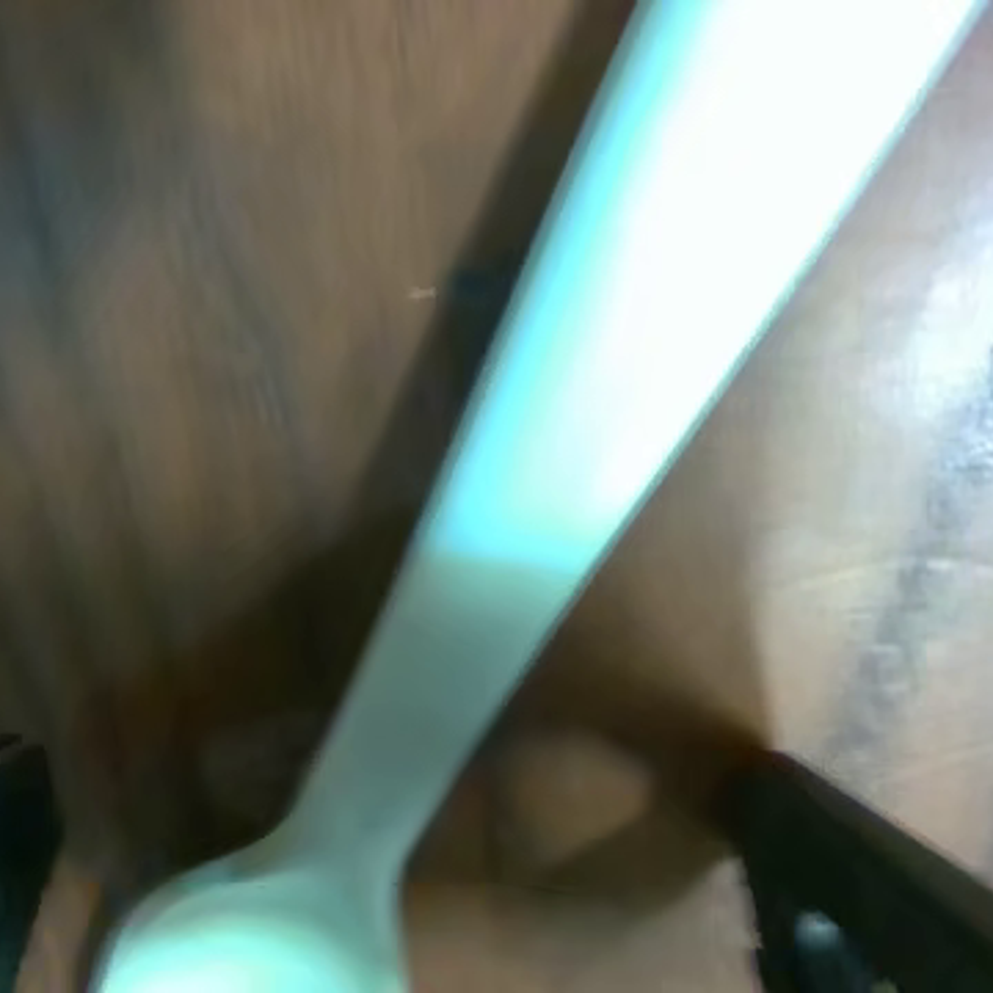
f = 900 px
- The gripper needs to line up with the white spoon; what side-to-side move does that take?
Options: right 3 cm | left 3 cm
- right 3 cm
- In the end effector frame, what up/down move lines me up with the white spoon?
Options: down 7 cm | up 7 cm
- up 7 cm
